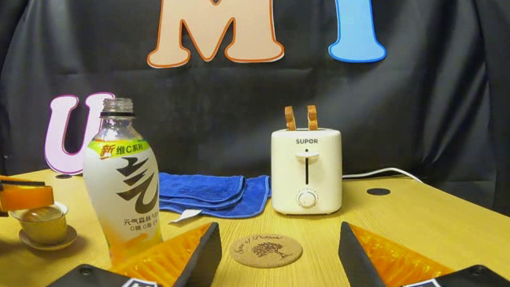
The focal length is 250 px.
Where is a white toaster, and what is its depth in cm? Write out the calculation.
Position in the image: (304, 150)
Edge pixels: (271, 171), (341, 171)
Span in the image = 341 - 271 = 70 px
Real span ≈ 12.1 cm
Depth = focal length * real span / span in the image = 250 * 12.1 / 70 = 43.2 cm
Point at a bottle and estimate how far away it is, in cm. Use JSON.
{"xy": [118, 158], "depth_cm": 15.3}
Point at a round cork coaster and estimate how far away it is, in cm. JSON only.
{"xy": [262, 251], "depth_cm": 27.9}
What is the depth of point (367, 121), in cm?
61.7
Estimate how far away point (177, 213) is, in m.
0.370
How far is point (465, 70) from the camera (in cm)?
55.9
